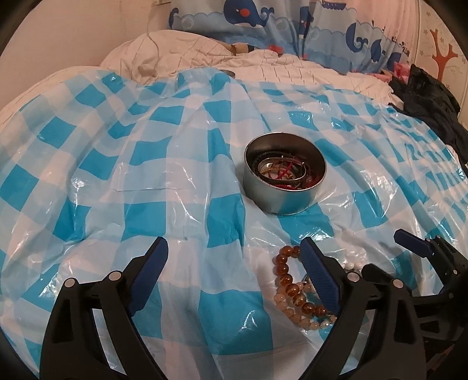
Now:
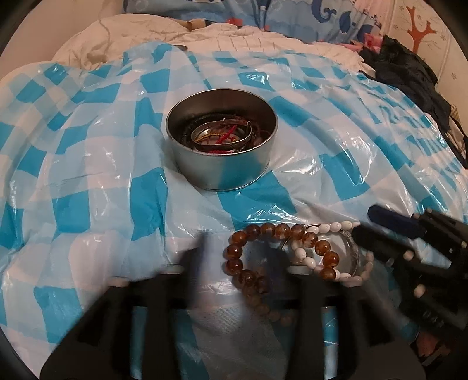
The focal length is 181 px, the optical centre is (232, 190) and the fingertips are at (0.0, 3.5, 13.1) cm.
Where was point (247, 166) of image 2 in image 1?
[302, 199]
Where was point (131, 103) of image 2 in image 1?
[204, 131]
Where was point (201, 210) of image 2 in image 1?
[268, 228]
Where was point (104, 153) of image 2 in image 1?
[184, 173]
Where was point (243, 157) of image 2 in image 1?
[301, 193]
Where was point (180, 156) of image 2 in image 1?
[255, 186]
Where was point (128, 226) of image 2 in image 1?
[204, 236]
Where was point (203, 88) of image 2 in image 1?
[263, 126]
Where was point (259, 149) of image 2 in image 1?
[313, 188]
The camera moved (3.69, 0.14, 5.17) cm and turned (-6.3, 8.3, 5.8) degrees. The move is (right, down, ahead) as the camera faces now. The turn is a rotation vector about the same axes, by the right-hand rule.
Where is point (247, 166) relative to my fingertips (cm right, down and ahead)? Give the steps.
Same point in image 1: (302, 199)
Lens distortion: too large to triangulate
Depth ≈ 14.0 cm
Right of the camera = (x - centre x) × depth / focal length = (247 - 232) × 14.0 / 181 = 1.2 cm
Down from the camera = (y - centre y) × depth / focal length = (166 - 190) × 14.0 / 181 = -1.9 cm
From the fingertips = (right, down, depth) - fingertips = (1.2, -1.9, 14.0) - (0.0, 3.5, 13.1) = (1.2, -5.4, 0.9) cm
Is that point where the fingertips would close? no
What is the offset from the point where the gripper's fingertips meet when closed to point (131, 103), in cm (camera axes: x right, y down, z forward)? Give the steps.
Same point in image 1: (204, 131)
Lens distortion: too large to triangulate
Depth ≈ 17.3 cm
Right of the camera ≈ -12.1 cm
Down from the camera ≈ -10.5 cm
From the fingertips = (right, down, depth) - fingertips = (-12.1, -10.5, 17.3) - (0.0, 3.5, 13.1) = (-12.1, -14.0, 4.2) cm
Is that point where the fingertips would close? no
